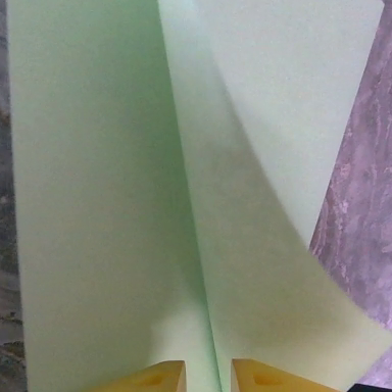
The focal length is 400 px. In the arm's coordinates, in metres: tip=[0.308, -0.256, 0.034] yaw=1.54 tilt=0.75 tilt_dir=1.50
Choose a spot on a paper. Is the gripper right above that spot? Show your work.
Paper: at (104, 190)
Where the gripper would land: (168, 350)
Error right in the image ≈ -0.011 m
Error up in the image ≈ 0.046 m
Image right, in the arm's axes = (cos(yaw), sin(yaw)) = (cos(1.54), sin(1.54)) = (0.031, 1.000)
Image up, in the arm's axes = (-sin(yaw), cos(yaw)) = (-1.000, 0.031)
Move = error right · image right + error up · image up = -0.011 · (0.031, 1.000) + 0.046 · (-1.000, 0.031) = (-0.046, -0.010) m
Goal = tip + move = (0.308, -0.256) + (-0.046, -0.010) = (0.262, -0.266) m
Distance to move = √((-0.046)² + (-0.010)²) = 0.047 m
Lined up (within 0.02 m)? 0.047 ≥ 0.02, so no
